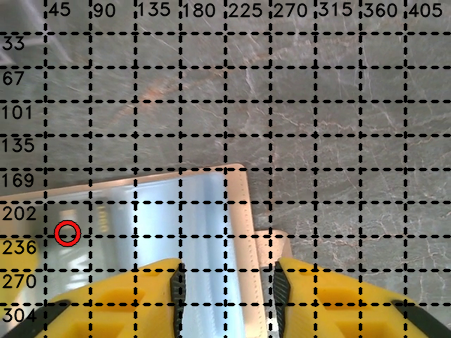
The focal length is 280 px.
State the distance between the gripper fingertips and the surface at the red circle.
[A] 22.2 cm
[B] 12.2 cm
[B]

